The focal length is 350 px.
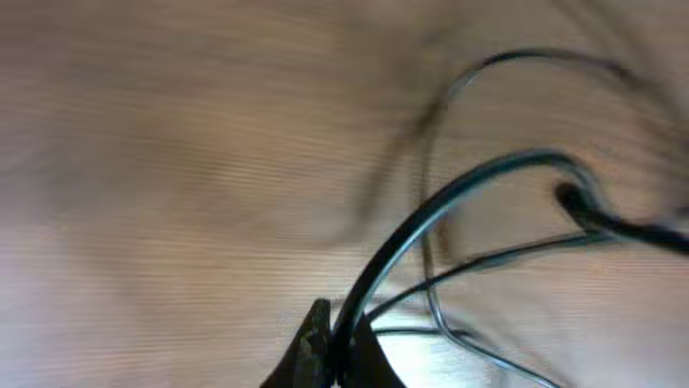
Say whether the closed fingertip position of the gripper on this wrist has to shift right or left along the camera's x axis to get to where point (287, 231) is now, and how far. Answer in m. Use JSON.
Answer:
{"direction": "left", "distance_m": 0.023}

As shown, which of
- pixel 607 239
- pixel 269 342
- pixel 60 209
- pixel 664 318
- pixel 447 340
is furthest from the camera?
pixel 664 318

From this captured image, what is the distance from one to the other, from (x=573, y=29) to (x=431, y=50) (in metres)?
0.098

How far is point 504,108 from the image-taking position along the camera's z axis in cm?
18.2

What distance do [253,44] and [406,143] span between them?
0.254ft

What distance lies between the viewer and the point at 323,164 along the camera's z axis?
14.8cm

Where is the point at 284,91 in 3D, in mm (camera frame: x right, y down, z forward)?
(-24, -41, 138)

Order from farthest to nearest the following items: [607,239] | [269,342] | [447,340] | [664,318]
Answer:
[664,318], [607,239], [447,340], [269,342]

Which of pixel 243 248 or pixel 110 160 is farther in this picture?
pixel 243 248

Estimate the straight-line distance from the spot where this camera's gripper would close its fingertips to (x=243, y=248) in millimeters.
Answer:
60

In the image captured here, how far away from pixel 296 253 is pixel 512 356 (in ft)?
0.495

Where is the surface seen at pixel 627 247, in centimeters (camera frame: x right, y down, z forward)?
(19.2, 3.6, 23.6)

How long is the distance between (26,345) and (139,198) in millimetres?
60

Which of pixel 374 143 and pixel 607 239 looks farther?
pixel 607 239

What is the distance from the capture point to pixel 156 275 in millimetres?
128

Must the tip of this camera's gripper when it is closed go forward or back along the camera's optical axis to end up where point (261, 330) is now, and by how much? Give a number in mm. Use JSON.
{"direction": "forward", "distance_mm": 51}

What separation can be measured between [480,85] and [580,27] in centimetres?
8.1

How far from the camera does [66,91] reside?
11.2 cm

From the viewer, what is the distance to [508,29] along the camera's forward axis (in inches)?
6.97

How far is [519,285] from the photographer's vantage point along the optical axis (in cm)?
20.1

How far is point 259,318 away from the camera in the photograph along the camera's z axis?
0.476 feet

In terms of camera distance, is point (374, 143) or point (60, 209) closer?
point (60, 209)

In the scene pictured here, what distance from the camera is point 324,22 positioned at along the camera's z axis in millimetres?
141

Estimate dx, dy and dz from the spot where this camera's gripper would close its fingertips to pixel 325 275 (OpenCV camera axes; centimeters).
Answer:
(-0.8, 0.2, 5.9)

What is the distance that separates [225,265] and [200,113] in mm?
59

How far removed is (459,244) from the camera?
180 mm

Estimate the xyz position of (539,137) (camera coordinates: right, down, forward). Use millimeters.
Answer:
(108, -32, 194)
